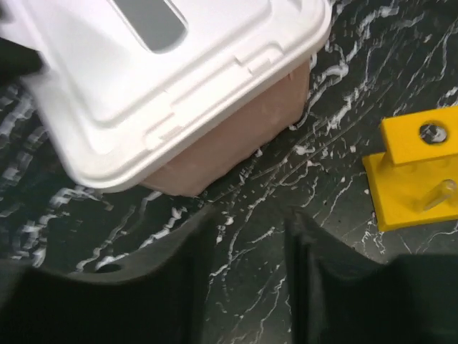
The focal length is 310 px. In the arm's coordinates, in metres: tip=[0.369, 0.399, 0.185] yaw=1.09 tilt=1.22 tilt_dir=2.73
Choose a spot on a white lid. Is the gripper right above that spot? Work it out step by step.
White lid: pixel (131, 100)
Spot straight below the gripper: (290, 248)
Gap right in the image ≈ -0.087 m
Gap up in the image ≈ 0.084 m
Image right, in the arm's axes = (cos(yaw), sin(yaw)) = (cos(1.09), sin(1.09)) = (0.462, 0.887)
Image up, in the arm's axes = (-sin(yaw), cos(yaw)) = (-0.887, 0.462)
Move = gap right · image right + gap up · image up = -0.087 · (0.462, 0.887) + 0.084 · (-0.887, 0.462) = (-0.115, -0.038) m
New position = tip + move = (0.369, 0.399) + (-0.115, -0.038) = (0.254, 0.361) m
Length of the move = √((-0.115)² + (-0.038)²) = 0.121 m
Lined up (within 0.02 m)? 0.121 ≥ 0.02, so no
